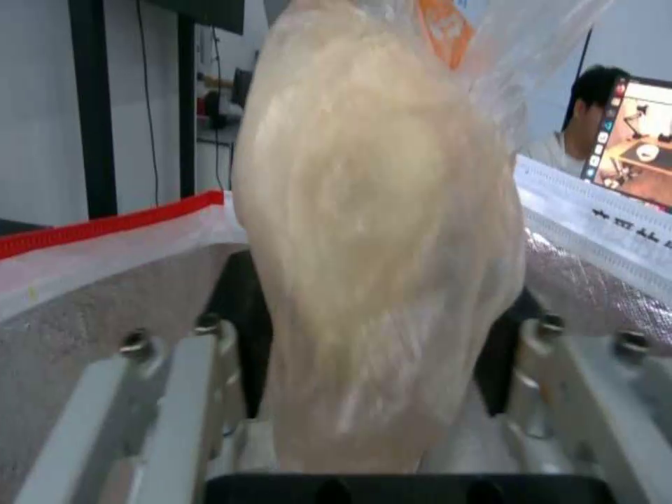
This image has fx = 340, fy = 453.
Pixel [559, 106] lies at roughly 263.4 centimeters from the camera.
Seen from the camera, pixel [52, 184] lies at a depth of 69.8 centimeters.
Pixel [50, 187] lies at a distance from pixel [559, 106] of about 311.6 centimeters.
Pixel [72, 160] and pixel [58, 240] are 70.0 centimeters apart.
Pixel [72, 160] is at a depth of 74.2 centimeters.
The photo places pixel [50, 187] at a depth of 69.6 centimeters.
The distance from the camera to pixel [62, 103] exceeds that to pixel [58, 240] by 50.5 centimeters.
